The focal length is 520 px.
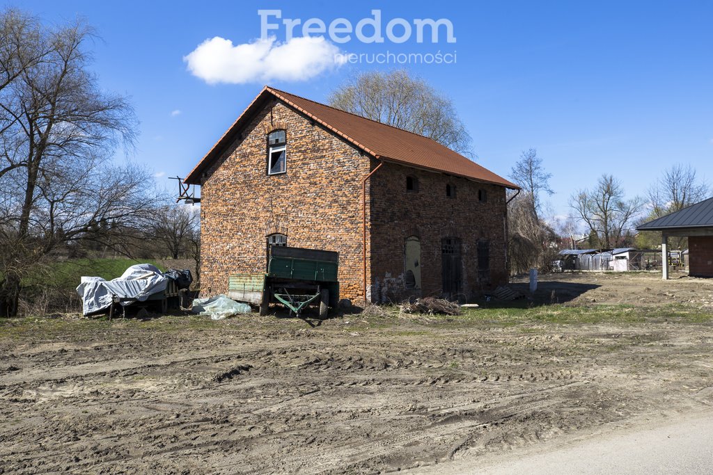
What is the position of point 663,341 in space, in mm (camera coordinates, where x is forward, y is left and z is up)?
(10719, -6277, -2123)

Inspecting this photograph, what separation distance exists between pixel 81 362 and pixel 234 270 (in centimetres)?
1013

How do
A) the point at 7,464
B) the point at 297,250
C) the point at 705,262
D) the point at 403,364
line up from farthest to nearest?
the point at 705,262 → the point at 297,250 → the point at 403,364 → the point at 7,464

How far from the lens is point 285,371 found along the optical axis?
321 inches

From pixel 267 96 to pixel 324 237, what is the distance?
5714 mm

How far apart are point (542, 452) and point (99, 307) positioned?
1382cm

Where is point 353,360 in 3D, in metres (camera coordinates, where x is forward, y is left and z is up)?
(8.89, 0.05, -2.09)

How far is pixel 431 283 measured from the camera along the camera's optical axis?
60.4 ft

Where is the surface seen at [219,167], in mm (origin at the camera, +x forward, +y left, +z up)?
(19922, 5204, 2675)

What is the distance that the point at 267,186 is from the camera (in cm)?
1856

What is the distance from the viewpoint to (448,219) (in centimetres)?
1952

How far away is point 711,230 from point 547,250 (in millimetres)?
15293

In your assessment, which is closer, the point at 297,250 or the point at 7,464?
the point at 7,464

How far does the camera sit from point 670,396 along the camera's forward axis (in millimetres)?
6707

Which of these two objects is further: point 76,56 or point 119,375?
point 76,56

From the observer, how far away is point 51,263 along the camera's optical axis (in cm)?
1962

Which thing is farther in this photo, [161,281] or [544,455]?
[161,281]

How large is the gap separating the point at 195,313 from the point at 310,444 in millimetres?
12111

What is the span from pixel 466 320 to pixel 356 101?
91.2 ft

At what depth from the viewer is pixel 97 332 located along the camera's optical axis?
1287 cm

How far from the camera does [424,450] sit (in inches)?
196

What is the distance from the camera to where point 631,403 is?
253 inches

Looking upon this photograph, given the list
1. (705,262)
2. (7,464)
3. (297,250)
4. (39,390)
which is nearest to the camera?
(7,464)
